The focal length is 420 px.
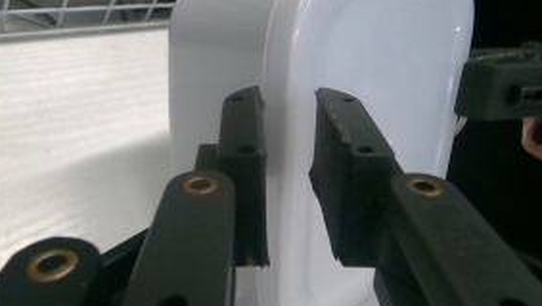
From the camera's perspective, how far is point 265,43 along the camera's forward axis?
120 mm

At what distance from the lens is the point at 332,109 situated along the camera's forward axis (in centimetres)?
9.6

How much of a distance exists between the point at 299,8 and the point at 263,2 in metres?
0.02

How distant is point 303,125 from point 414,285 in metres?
0.06

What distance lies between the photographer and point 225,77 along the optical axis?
138 mm

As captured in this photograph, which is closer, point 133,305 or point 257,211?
point 133,305

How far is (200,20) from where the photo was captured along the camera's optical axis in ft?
0.47

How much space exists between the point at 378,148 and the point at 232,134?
0.095 feet

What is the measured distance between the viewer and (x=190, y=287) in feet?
0.17

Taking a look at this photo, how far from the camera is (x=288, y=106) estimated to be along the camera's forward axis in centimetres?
11.6

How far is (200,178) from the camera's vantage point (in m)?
0.07

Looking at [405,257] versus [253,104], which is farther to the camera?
[253,104]

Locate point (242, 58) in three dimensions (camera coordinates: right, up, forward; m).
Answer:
(-0.009, 0.030, 0.129)

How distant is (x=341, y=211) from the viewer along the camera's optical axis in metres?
0.08

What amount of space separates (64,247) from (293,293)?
91mm

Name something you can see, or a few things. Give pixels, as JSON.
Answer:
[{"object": "container", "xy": [372, 48]}]

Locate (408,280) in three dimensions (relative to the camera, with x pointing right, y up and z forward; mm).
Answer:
(23, -21, 70)

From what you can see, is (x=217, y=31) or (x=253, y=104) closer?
(x=253, y=104)
